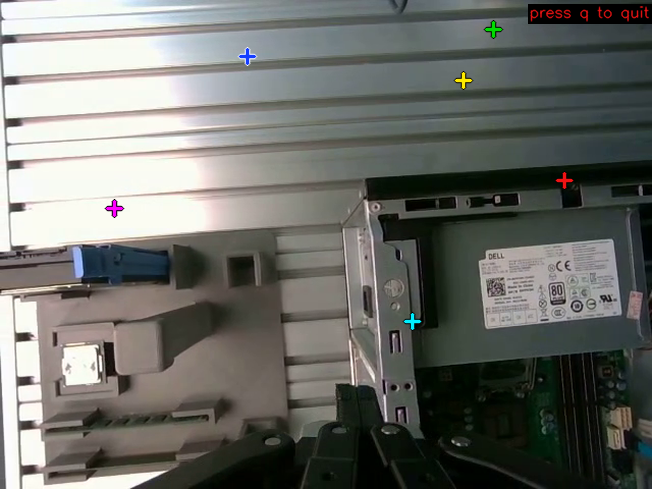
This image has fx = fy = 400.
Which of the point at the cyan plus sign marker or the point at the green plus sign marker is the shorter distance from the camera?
point at the cyan plus sign marker
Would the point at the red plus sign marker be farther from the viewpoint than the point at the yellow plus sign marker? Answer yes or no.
no
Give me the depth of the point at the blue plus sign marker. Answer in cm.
38.1
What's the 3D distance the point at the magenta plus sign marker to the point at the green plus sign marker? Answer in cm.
40.1
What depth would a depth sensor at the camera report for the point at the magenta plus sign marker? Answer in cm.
37.3
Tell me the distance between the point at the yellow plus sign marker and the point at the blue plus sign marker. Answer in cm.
21.0
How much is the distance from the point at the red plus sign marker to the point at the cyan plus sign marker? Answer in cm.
11.0
